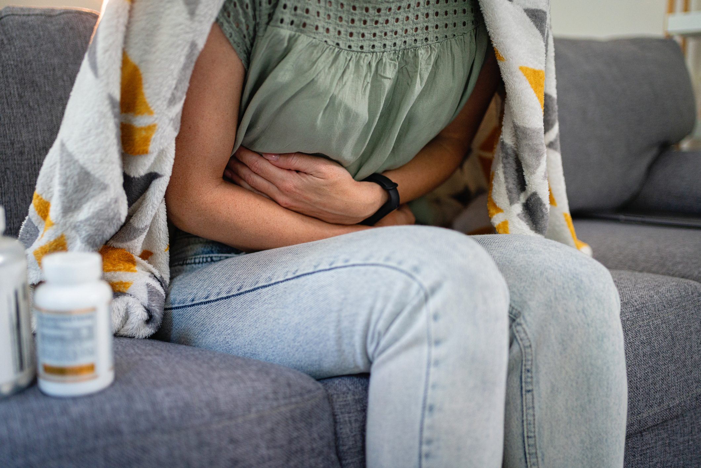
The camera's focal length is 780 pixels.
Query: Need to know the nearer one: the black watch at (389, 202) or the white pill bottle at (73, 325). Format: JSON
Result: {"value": "white pill bottle"}
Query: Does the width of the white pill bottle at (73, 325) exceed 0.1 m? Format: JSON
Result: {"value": false}
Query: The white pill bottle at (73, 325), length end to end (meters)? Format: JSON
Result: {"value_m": 0.104}
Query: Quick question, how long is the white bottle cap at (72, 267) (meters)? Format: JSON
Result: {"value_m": 0.044}
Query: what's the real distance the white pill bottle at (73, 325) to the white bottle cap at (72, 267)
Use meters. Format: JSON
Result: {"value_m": 0.041}
